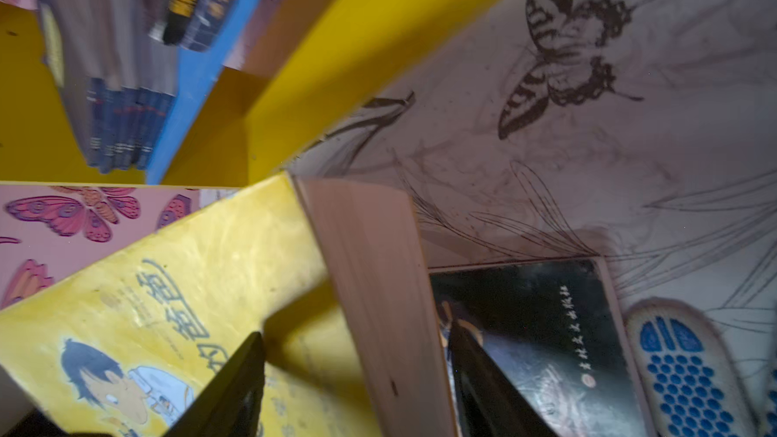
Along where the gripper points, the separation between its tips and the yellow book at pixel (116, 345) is 0.02 m.
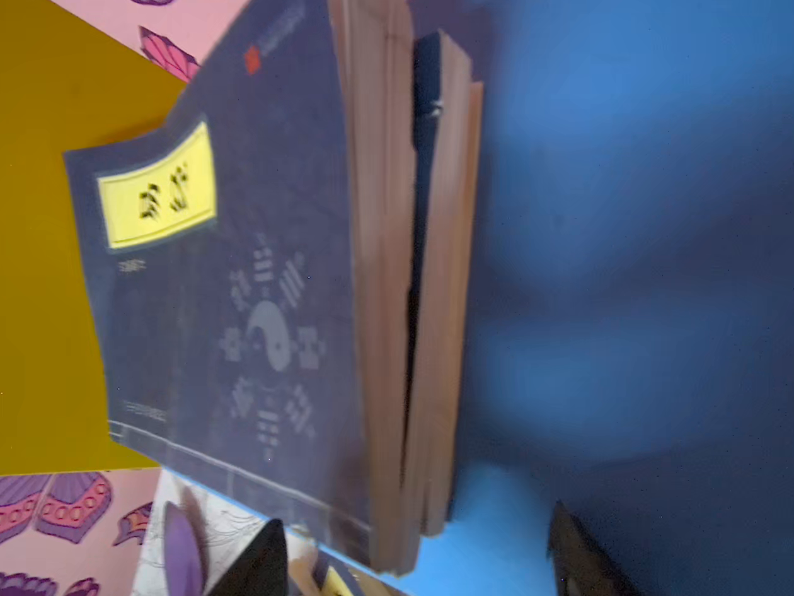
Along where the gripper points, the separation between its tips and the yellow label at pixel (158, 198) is 0.11 m.
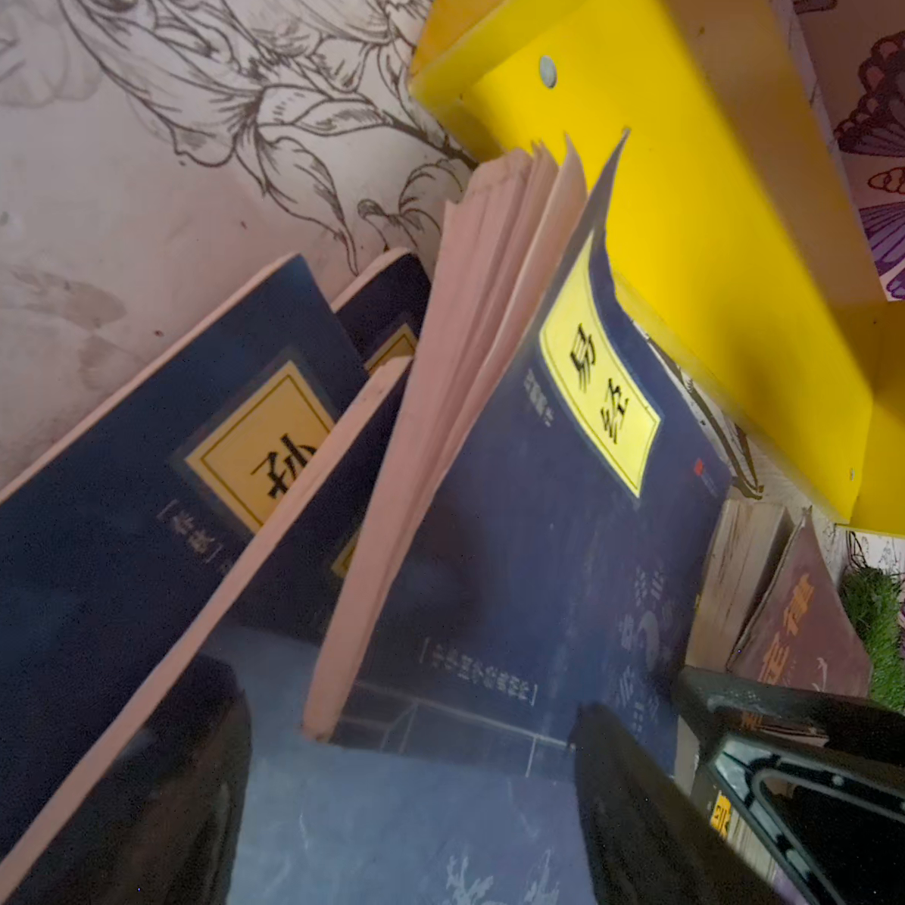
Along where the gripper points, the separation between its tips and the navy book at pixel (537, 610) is 0.04 m.
